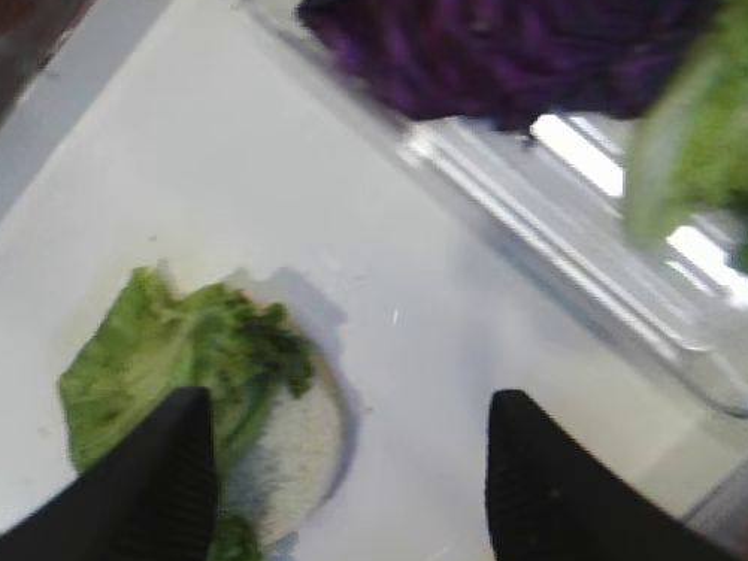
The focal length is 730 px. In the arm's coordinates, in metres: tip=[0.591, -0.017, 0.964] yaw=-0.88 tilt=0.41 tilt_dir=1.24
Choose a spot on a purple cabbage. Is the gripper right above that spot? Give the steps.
Purple cabbage: pixel (508, 17)
Going straight down, the gripper lands at: (434, 326)
Gap right in the image ≈ 0.024 m
Gap up in the image ≈ 0.093 m
Image right, in the arm's axes = (cos(yaw), sin(yaw)) = (cos(-0.88), sin(-0.88)) = (0.637, -0.771)
Image up, in the arm's axes = (-sin(yaw), cos(yaw)) = (0.771, 0.637)
Move = gap right × image right + gap up × image up = 0.024 × (0.637, -0.771) + 0.093 × (0.771, 0.637) = (0.087, 0.041) m
Target = tip + move = (0.591, -0.017) + (0.087, 0.041) = (0.678, 0.024) m
Distance to move = √(0.087² + 0.041²) = 0.096 m
Lined up (within 0.02 m)? 0.096 ≥ 0.02, so no
